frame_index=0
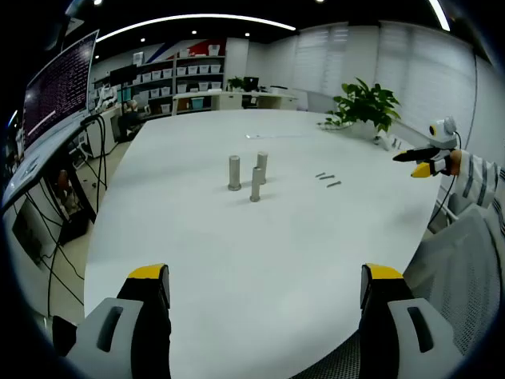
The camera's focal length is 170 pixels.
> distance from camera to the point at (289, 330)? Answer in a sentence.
That's 0.131 m.
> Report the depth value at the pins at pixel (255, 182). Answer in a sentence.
The pins at pixel (255, 182) sit about 0.287 m away.
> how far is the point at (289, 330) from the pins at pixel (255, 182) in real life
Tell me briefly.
Estimated: 0.226 m.
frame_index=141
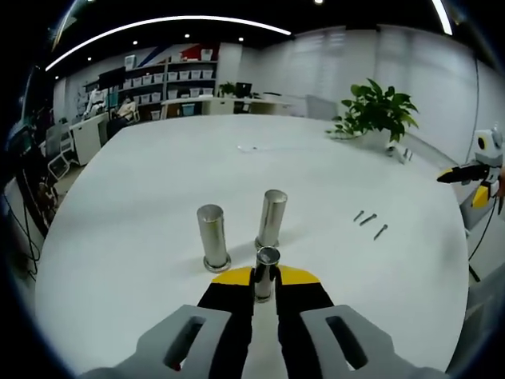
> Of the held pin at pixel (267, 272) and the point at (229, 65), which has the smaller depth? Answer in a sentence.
The held pin at pixel (267, 272) is the nearer one.
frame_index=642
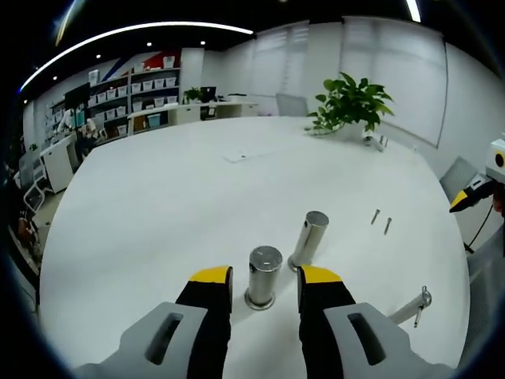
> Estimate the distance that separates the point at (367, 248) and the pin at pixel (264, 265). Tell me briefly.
Estimated: 0.165 m.
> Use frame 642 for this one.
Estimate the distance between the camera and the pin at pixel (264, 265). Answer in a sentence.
Its depth is about 0.091 m.
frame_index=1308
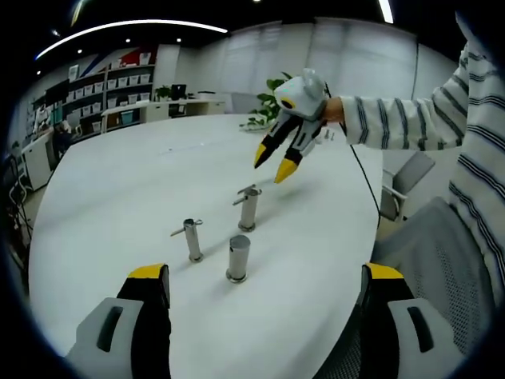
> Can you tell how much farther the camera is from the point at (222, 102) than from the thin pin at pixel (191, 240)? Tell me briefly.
Roughly 2.882 m farther from the camera.
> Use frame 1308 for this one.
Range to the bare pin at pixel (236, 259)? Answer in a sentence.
Its depth is about 0.156 m.
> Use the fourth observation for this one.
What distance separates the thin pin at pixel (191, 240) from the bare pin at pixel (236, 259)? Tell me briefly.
About 0.056 m, straight-line.
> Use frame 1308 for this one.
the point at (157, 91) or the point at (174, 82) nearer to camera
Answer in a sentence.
It's the point at (157, 91).
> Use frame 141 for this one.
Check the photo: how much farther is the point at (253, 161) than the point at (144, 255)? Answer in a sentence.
The point at (253, 161) sits 0.212 m further back.
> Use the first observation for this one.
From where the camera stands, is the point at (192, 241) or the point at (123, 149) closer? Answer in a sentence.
That would be the point at (192, 241).
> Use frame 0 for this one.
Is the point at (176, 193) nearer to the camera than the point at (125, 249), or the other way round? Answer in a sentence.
Pretty sure it's the point at (125, 249).
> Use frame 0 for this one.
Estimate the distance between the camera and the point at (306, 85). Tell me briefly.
3.206 m from the camera.
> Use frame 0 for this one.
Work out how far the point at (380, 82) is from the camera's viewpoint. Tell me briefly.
Roughly 1.660 m.
